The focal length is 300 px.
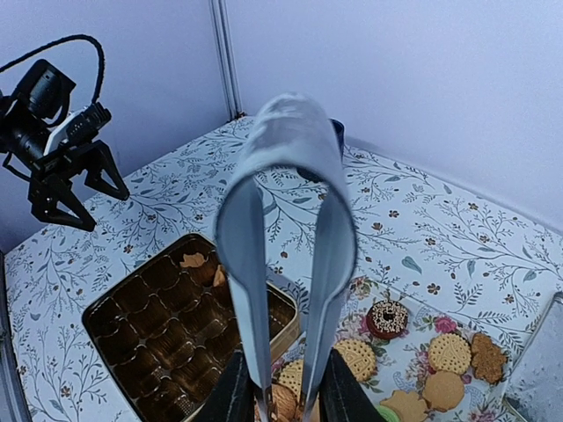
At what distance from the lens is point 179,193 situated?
52.9 centimetres

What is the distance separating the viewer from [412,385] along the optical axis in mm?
236

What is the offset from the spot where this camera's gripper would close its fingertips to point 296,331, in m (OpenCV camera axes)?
(0.012, 0.065, 0.177)

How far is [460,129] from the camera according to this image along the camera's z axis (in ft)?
1.444

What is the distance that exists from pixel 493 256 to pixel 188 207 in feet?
1.584

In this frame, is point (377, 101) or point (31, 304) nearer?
point (31, 304)

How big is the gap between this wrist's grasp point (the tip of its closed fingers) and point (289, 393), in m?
0.182

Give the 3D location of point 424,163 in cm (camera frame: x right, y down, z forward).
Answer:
(27.0, -8.8, 52.4)

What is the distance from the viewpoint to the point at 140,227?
465 mm

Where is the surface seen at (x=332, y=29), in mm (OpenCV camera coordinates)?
(96, -348, 505)

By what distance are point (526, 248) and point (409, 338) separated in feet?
0.825

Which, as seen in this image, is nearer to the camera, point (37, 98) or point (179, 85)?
point (37, 98)

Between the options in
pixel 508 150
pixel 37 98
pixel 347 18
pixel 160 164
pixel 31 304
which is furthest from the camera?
pixel 160 164

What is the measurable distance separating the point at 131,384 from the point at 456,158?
0.574m

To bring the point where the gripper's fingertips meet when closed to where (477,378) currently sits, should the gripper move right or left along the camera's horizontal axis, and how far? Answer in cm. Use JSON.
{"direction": "right", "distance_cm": 19.3}

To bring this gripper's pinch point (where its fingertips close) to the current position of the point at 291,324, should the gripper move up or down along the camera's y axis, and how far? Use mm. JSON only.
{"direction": "down", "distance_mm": 52}

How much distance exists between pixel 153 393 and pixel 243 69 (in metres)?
0.743

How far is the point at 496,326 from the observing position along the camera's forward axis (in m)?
0.266

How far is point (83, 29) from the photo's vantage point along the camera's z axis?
1.468 ft

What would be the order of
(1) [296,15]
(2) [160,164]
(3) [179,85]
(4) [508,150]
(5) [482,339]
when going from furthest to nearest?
(3) [179,85] → (2) [160,164] → (1) [296,15] → (4) [508,150] → (5) [482,339]

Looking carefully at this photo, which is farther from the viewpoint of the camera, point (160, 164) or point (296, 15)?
point (160, 164)

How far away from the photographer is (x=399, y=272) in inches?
13.74

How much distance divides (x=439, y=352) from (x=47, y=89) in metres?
0.534

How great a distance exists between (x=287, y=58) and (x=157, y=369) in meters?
0.634

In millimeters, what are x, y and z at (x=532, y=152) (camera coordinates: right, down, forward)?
(402, -91, 360)

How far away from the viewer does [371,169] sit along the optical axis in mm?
531

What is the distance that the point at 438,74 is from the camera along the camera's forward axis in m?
0.417
